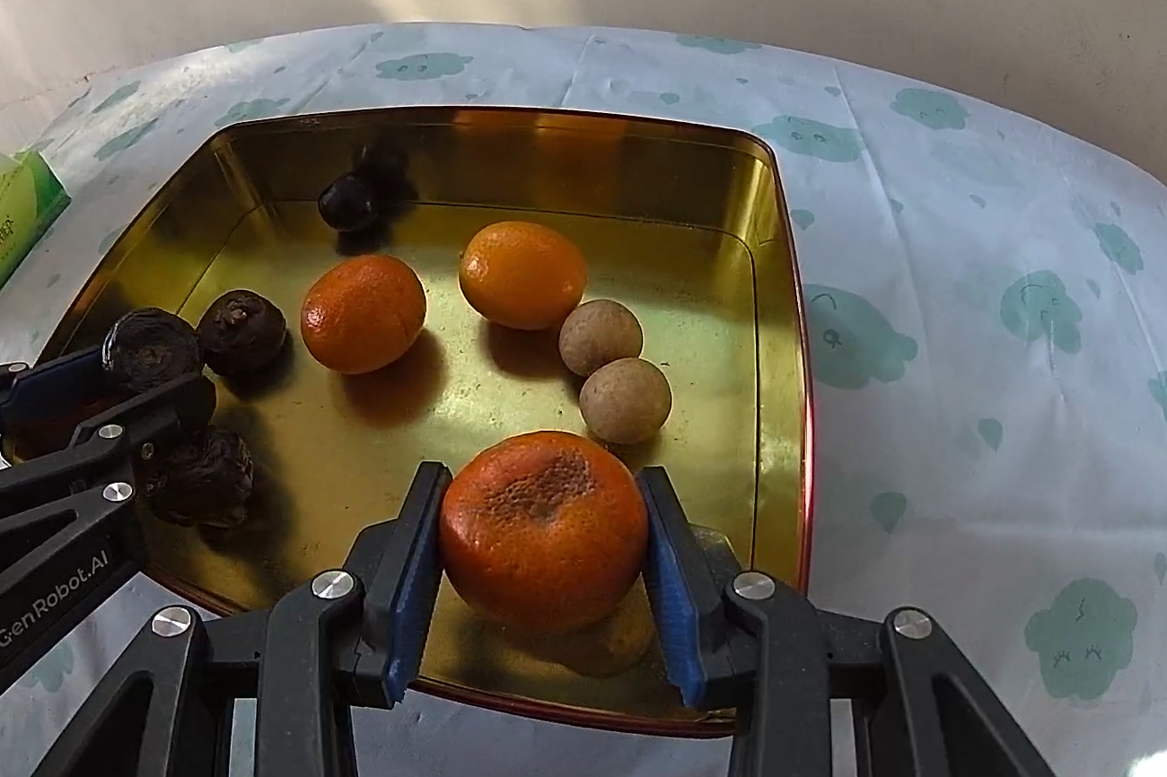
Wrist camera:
Input: Not the length, the width: how wide is the orange tangerine (mm)? No need to be exact. Tell me briefly.
Output: roughly 38 mm
Input: Length of the straight line joining the dark wrinkled passion fruit at [150, 347] and the orange tangerine at [543, 527] (mm)? No need to be exact. Tell me briefly.
Output: Around 141 mm.
Input: How far from the camera would you say the orange tangerine is (mm)? No need to be exact. Tell me briefly.
Output: It's roughly 92 mm from the lens.
Input: What depth would a depth sensor at the camera report for the dark wrinkled passion fruit (mm)? No need to be exact. Tell me briefly.
Output: Around 146 mm.
